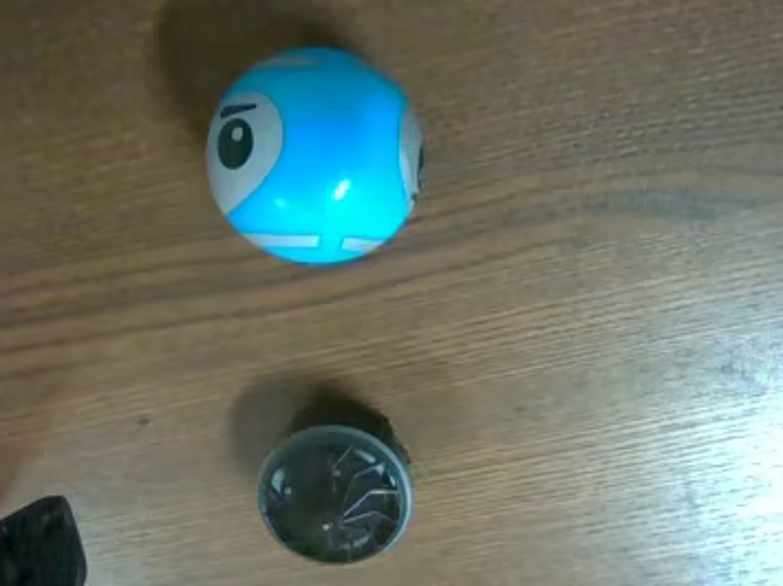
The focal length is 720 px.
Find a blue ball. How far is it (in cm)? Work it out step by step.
Location: (312, 135)
Edge pixels: (315, 49), (315, 263)
Span in the image = 263 - 49 = 214 px
Physical span ≈ 5.6 cm
Distance = focal length · physical span / span in the image = 720 · 5.6 / 214 = 18.8 cm
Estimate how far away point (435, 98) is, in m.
0.231
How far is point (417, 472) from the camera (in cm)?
26.3
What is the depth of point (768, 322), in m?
0.248
